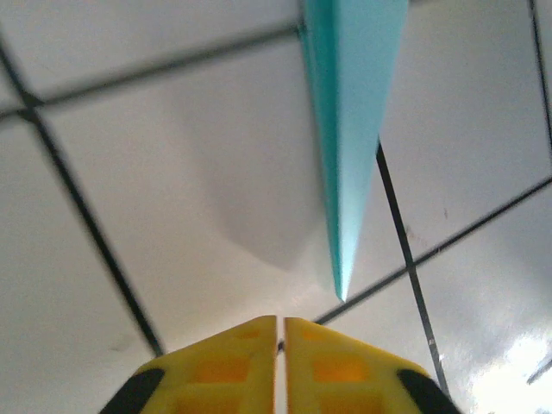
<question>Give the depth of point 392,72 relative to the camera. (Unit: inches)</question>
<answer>5.0</answer>
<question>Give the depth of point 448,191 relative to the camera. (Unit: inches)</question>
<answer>5.7</answer>
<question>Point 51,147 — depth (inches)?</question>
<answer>3.6</answer>
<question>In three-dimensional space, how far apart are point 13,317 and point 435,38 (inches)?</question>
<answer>6.7</answer>
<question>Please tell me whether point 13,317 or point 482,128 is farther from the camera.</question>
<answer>point 482,128</answer>
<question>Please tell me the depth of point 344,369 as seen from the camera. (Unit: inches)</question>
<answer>2.8</answer>
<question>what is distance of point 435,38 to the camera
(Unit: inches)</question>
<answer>5.2</answer>
